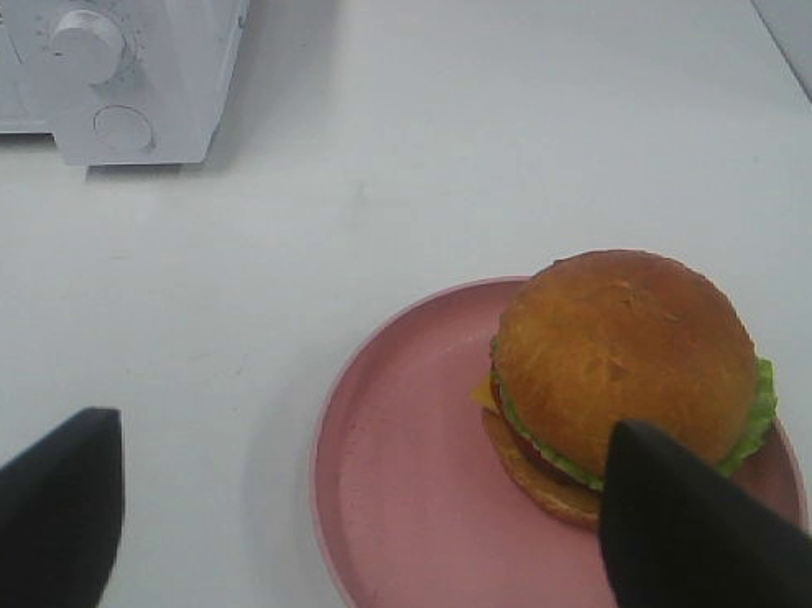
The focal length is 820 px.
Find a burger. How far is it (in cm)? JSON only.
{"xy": [622, 386], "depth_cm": 29.5}
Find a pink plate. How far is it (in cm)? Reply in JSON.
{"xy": [405, 551], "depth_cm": 34.6}
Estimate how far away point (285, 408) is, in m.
0.40
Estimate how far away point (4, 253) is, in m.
0.49
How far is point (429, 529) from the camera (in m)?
0.35
